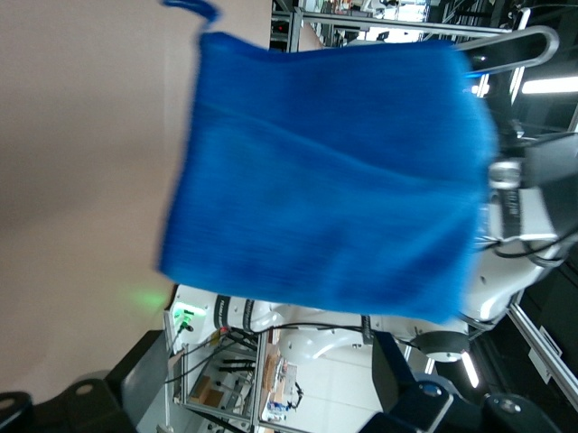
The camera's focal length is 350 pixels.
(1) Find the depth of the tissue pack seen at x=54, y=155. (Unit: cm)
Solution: No tissue pack visible.
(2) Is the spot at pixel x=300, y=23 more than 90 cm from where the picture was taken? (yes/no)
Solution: Yes.
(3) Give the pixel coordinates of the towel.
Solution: x=325, y=171
